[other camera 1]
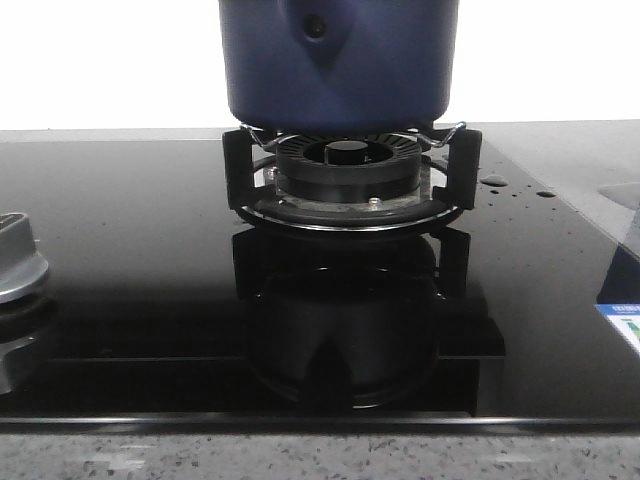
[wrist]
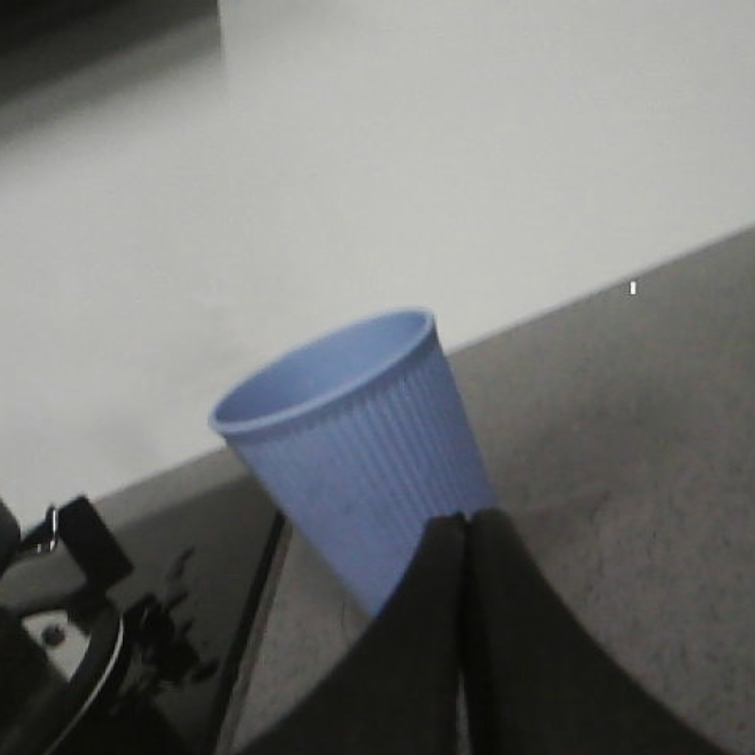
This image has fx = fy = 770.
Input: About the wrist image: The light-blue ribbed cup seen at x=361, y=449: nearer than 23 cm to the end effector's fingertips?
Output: Yes.
